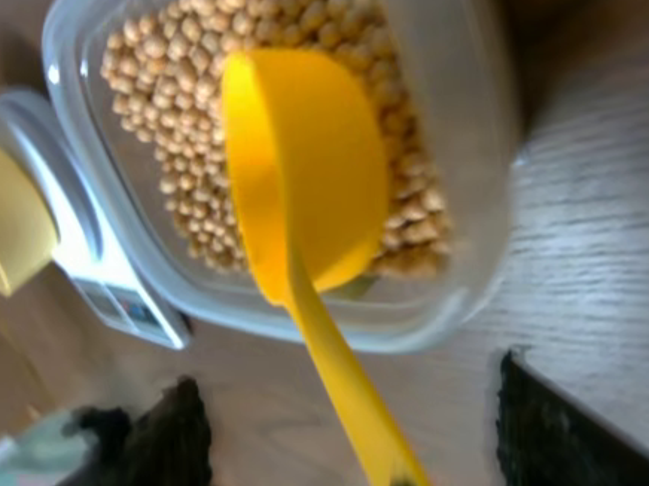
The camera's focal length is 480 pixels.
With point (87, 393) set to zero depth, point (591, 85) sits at -0.668m.
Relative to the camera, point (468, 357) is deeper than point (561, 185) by 0.062m.
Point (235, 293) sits 0.178m from the camera.
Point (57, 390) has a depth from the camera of 0.972m.
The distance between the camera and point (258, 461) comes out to 0.445m.
